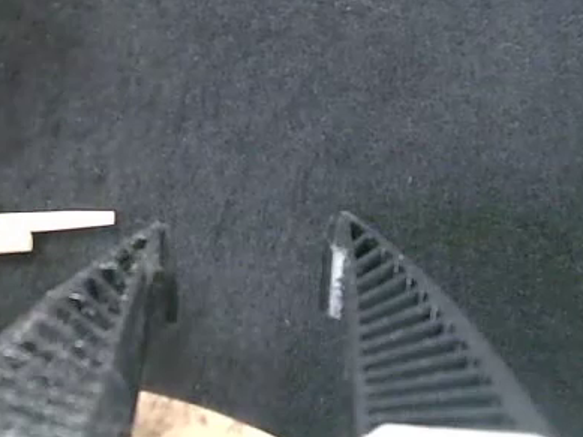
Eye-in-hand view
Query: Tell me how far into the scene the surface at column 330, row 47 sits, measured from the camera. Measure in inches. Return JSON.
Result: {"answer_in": 8.2}
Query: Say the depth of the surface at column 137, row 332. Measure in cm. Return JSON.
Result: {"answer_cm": 11.3}
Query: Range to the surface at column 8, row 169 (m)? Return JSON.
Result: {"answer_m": 0.197}
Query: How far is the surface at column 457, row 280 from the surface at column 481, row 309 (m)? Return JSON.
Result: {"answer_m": 0.010}
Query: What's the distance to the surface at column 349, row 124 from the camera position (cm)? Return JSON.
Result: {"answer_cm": 20.6}
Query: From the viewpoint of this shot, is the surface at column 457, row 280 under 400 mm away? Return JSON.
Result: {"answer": true}
